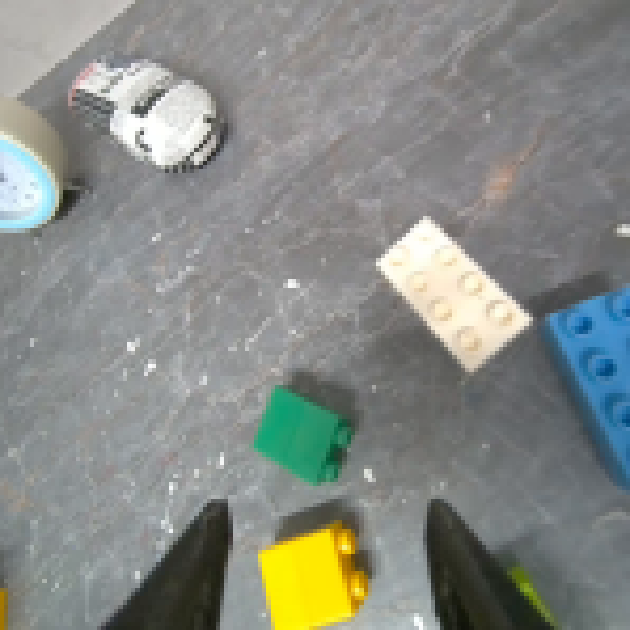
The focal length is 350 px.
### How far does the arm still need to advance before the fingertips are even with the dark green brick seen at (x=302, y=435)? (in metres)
0.064 m

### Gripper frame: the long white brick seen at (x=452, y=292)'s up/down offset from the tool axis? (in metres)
0.028 m up

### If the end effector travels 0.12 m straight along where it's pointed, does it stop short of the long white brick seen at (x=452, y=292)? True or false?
False

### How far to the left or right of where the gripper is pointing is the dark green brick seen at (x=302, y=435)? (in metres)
0.015 m to the left

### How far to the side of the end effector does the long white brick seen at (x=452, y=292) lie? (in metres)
0.051 m to the right

